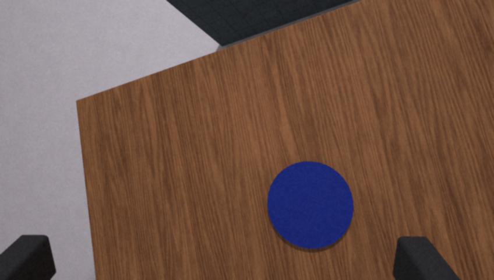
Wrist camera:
1. fingertips—the coaster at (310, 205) distance? Round it. Tell me briefly.
Estimated at 26 centimeters.
2. How far should I advance the hand so its fingertips are level with the surface at (391, 97)? Round it. Tell me briefly.
Around 25 centimeters forward.
3. Relative to the hand, does the surface at (391, 97) fall on the left or right? Tell me briefly.
Right!
4. Looking at the image, how far left or right of the fingertips is the surface at (109, 273)? Round it. Tell me briefly.
Something like 17 centimeters to the left.
5. The surface at (109, 273) — how far ahead of the fingertips along the approach axis? Round it. Tell me briefly.
27 centimeters from the fingertips.
6. Along the approach direction, how far must the gripper still advance to reach the surface at (129, 203)? Round it. Tell me briefly.
Estimated 29 centimeters.
